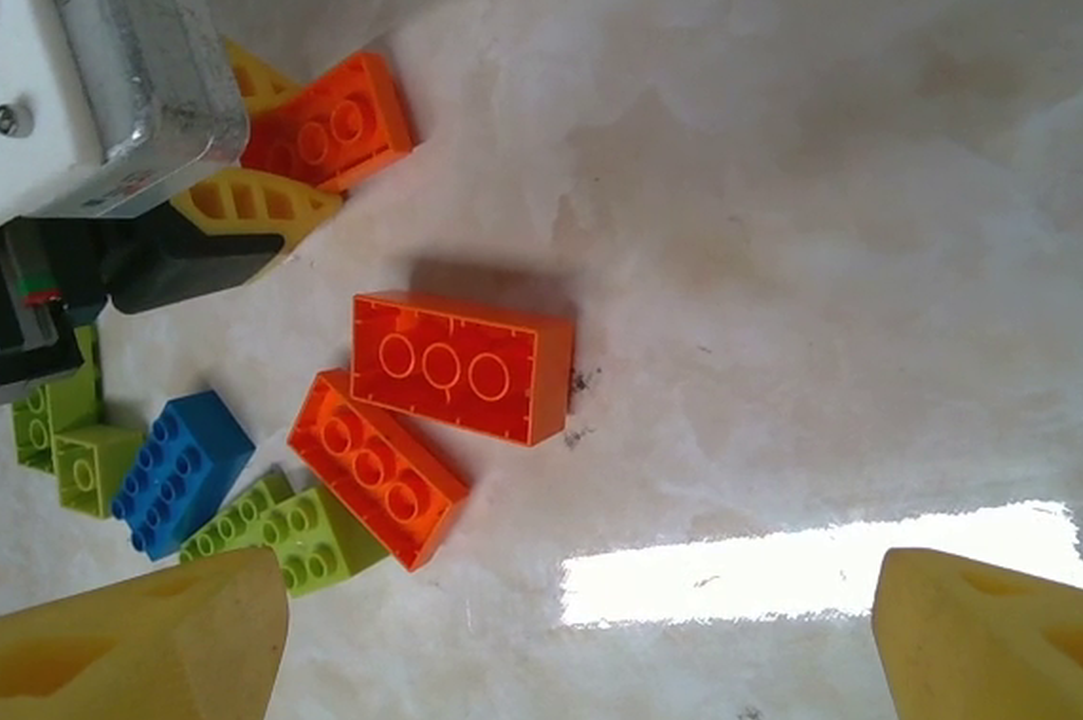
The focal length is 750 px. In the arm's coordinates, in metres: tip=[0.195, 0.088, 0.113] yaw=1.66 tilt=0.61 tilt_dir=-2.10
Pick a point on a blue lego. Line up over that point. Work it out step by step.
Blue lego: at (198, 448)
Going straight down, the gripper lands at: (786, 406)
Gap right in the picture ≈ -0.204 m
Gap up in the picture ≈ -0.035 m
Picture right, in the arm's axes = (cos(yaw), sin(yaw)) = (cos(1.66), sin(1.66)) = (-0.089, 0.996)
Picture up, in the arm's axes = (-sin(yaw), cos(yaw)) = (-0.996, -0.089)
Move = gap right × picture right + gap up × picture up = -0.204 × (-0.089, 0.996) + (-0.035) × (-0.996, -0.089) = (0.053, -0.200) m
New position = tip + move = (0.195, 0.088) + (0.053, -0.200) = (0.248, -0.112) m
Length of the move = √(0.053² + (-0.200)²) = 0.207 m
Lined up before the move (within 0.02 m)? 0.207 ≥ 0.02, so no
